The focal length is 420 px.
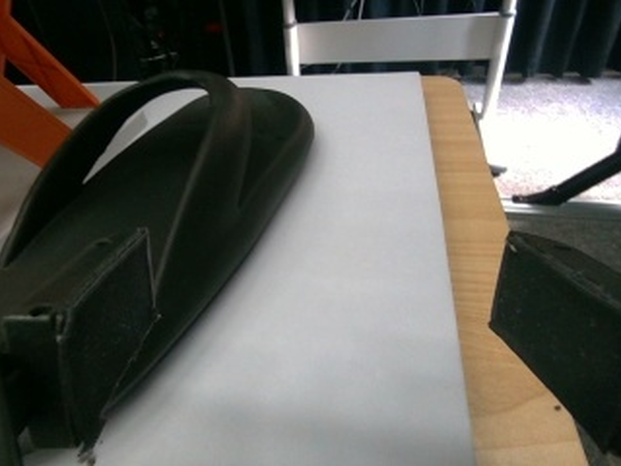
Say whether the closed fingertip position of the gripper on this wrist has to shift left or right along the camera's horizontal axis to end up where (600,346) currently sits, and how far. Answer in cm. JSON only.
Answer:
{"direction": "right", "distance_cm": 4.6}

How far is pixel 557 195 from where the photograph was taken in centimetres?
119.7

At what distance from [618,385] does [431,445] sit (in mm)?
80

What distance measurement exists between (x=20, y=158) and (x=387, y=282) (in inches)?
10.58

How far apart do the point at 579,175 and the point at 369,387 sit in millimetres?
1233

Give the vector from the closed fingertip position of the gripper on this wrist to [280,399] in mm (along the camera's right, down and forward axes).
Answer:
(-11, 52, 35)

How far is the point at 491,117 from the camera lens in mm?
1619

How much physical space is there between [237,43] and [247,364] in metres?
1.745

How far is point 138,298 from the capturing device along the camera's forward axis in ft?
0.282

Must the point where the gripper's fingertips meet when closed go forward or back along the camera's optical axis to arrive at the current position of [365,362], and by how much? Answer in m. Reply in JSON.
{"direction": "forward", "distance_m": 0.047}

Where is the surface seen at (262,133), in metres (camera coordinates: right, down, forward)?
(-0.031, -0.064, 0.271)

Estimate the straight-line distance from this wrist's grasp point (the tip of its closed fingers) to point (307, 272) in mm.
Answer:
85

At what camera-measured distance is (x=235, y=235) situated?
0.185 m

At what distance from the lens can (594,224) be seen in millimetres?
1180

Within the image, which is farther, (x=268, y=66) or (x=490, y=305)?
(x=268, y=66)

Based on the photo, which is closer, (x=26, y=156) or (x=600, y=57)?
(x=26, y=156)

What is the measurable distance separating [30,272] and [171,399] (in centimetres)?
8.2

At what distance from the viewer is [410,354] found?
16.1 cm

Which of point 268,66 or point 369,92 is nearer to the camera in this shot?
point 369,92

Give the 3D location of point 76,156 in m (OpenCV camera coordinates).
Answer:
(-0.119, -0.039, 0.205)

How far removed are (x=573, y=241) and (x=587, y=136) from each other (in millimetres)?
635

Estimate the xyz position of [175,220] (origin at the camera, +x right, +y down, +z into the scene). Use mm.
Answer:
(-54, -5, 164)

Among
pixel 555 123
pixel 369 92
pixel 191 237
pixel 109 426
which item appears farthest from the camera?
pixel 555 123

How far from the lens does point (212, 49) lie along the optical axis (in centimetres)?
169.4

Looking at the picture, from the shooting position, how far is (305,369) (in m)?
0.157

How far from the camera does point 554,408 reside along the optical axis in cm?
16.1

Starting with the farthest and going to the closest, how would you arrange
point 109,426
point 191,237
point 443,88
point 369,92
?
point 443,88 → point 369,92 → point 191,237 → point 109,426
